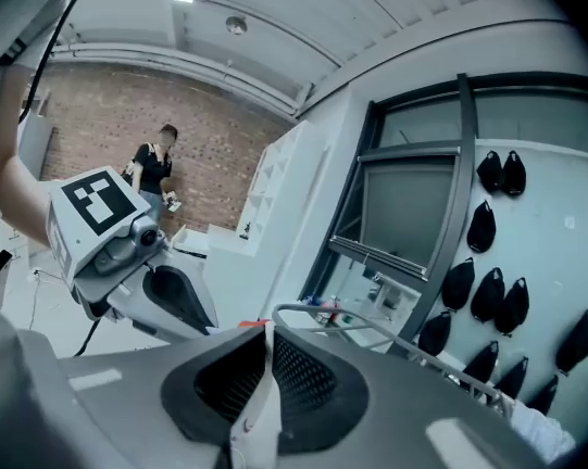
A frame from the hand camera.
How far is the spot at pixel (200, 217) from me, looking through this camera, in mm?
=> 1899 mm
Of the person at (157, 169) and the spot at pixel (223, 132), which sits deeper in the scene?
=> the spot at pixel (223, 132)
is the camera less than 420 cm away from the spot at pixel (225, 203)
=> yep
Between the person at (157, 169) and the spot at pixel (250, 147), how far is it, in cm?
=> 119.1 cm
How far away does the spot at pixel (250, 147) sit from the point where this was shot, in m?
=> 1.998 m
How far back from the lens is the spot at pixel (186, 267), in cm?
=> 15.1 cm
